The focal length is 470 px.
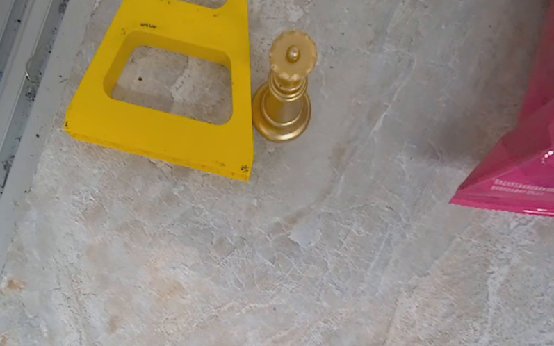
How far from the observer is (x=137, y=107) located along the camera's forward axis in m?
0.24

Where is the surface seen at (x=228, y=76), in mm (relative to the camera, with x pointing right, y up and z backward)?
(-27, 46, -260)

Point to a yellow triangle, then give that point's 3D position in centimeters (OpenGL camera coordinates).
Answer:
[178, 19], at (-5.1, 7.1, -24.9)

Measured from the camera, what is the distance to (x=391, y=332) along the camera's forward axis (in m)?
0.24

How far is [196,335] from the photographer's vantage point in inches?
9.10

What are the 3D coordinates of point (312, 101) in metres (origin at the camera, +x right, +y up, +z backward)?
(0.018, 0.033, -0.261)

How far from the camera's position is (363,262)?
0.24 metres

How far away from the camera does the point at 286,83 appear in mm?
206

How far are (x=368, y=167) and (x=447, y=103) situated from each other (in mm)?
53

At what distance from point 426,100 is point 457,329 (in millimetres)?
115

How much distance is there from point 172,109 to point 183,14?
44mm

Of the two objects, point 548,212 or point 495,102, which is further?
point 495,102

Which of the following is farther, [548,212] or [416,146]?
[416,146]

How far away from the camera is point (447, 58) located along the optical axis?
0.888 feet

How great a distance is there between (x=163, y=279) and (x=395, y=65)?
0.537ft

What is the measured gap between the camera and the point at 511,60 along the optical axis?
0.896 ft

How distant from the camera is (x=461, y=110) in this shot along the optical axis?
0.872 ft

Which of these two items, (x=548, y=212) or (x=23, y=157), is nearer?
(x=548, y=212)
